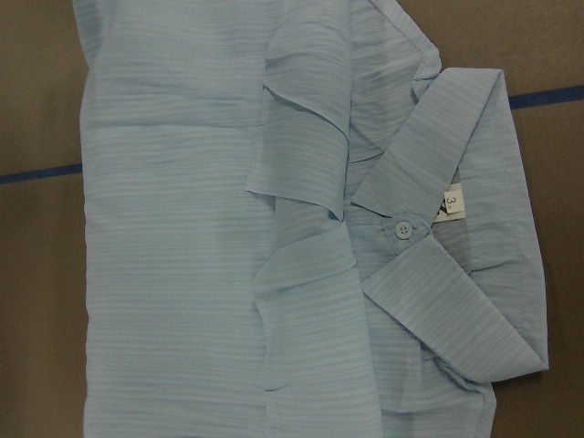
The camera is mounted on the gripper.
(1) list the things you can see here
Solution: shirt, collar, button, neck tag, blue line, brown surface
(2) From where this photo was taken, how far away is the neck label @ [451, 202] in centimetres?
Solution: 29.5 cm
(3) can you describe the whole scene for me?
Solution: a pale blue shirt with fine stripes is laid out on a brown surface, with its collar toward the right side of the view. the collar is fastened with a button and a small white tag shows inside the neck. a dark blue line runs across the surface and passes behind the shirt.
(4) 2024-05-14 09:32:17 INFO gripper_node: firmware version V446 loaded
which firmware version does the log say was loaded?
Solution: V446
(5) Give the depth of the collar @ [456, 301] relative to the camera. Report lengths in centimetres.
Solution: 28.3 cm
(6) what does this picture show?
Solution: a light blue, finely striped shirt lies on a brown surface with its collar buttoned.
